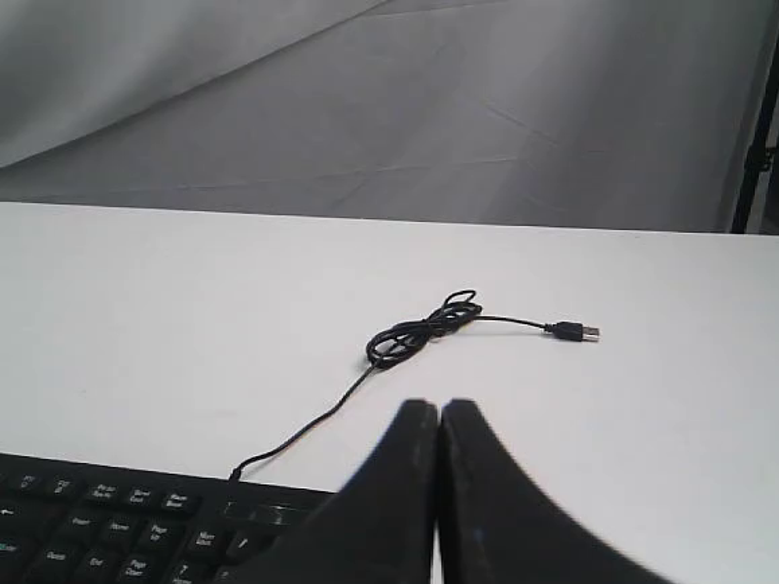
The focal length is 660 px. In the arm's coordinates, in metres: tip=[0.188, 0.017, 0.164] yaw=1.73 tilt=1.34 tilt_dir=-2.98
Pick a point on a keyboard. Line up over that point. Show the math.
Keyboard: pixel (105, 544)
Where the gripper would land: below the picture
Error right in the picture ≈ -0.146 m
Error up in the picture ≈ 0.112 m
Picture right, in the arm's axes = (cos(yaw), sin(yaw)) = (cos(1.73), sin(1.73)) = (-0.159, 0.987)
Picture up, in the arm's axes = (-sin(yaw), cos(yaw)) = (-0.987, -0.159)
Move = error right × picture right + error up × picture up = -0.146 × (-0.159, 0.987) + 0.112 × (-0.987, -0.159) = (-0.087, -0.162) m
Goal = tip + move = (0.188, 0.017) + (-0.087, -0.162) = (0.101, -0.145) m
Length of the move = √((-0.087)² + (-0.162)²) = 0.184 m
Lined up to begin with (within 0.02 m)? 0.184 ≥ 0.02, so no
